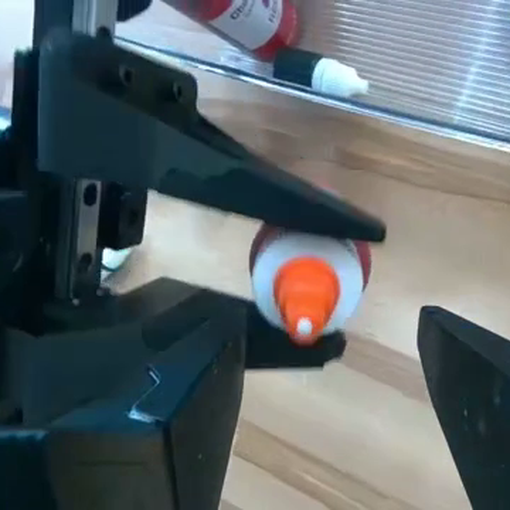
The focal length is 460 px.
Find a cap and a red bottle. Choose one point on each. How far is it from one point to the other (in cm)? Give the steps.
Cap: at (308, 288), depth ≈ 10.3 cm
Red bottle: at (254, 21), depth ≈ 20.8 cm
Gap across the image ≈ 11.5 cm
Depth gap = 20.8 - 10.3 = 10.5 cm
Straight-line distance = √(gap across the image² + depth gap²) = √(11.5² + 10.5²) = 15.6 cm
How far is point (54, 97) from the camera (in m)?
0.10
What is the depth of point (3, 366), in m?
0.12
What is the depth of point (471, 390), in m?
0.08
